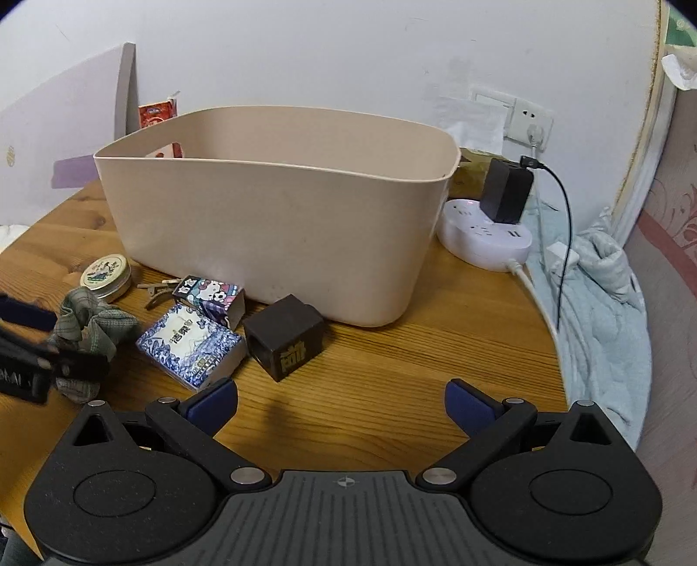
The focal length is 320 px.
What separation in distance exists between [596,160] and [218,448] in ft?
2.55

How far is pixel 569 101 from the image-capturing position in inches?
16.93

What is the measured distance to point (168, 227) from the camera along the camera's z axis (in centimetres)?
20.6

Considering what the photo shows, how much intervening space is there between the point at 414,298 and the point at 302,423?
143 mm

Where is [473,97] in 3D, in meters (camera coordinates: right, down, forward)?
(0.239, -0.396, 0.490)

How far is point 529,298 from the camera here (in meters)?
0.29

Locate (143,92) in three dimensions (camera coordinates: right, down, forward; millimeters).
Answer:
(-519, -543, 572)

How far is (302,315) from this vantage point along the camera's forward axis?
20.2cm

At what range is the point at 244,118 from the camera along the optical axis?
33.1cm

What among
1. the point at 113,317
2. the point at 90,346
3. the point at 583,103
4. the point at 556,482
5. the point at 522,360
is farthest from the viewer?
the point at 583,103

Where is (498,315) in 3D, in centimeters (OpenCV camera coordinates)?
(13.3, 0.8, 26.3)

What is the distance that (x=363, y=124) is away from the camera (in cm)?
30.7

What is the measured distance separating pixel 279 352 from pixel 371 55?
584 millimetres

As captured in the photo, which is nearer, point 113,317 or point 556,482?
point 556,482

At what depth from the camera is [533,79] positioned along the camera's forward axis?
42.8 cm

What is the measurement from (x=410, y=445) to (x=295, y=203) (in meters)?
0.15

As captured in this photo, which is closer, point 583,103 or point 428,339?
point 428,339

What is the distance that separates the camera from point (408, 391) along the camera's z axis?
202 millimetres

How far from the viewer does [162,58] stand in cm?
50.9

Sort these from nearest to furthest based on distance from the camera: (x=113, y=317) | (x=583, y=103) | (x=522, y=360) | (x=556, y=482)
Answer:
(x=556, y=482) < (x=113, y=317) < (x=522, y=360) < (x=583, y=103)

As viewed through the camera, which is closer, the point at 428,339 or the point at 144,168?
the point at 144,168

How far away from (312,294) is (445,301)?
122mm

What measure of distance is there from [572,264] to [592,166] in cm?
28.4
